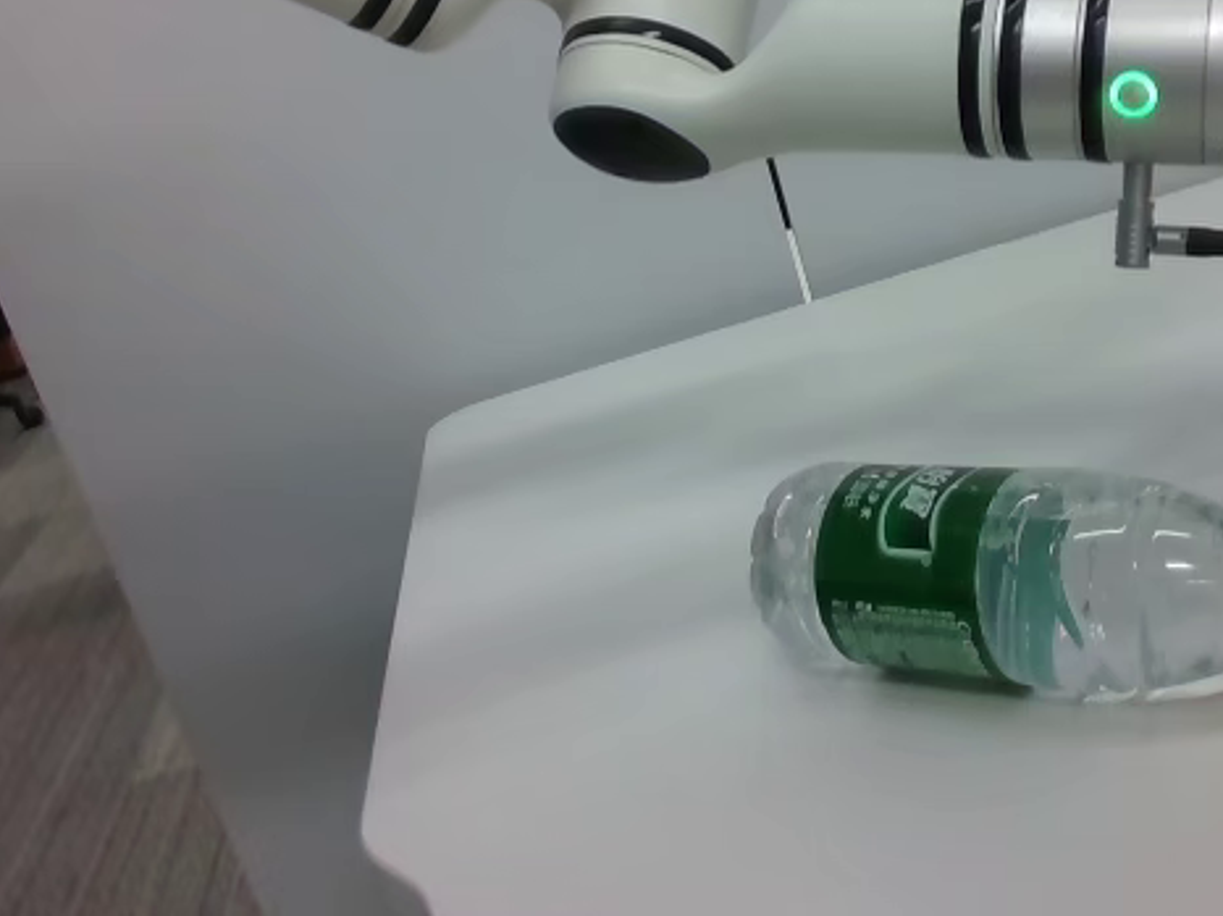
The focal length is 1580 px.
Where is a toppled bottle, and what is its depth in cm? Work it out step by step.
Location: (1064, 581)
Endpoints: (1065, 699), (1077, 471)
Size in pixels = √((1077 - 1065)² + (699 - 471)²) = 228 px
Actual size ≈ 6.1 cm
Distance = focal length × actual size / size in pixels = 1580 × 6.1 / 228 = 42.3 cm
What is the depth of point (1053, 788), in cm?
40.1
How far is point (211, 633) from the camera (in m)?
0.874
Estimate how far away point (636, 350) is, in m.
0.869
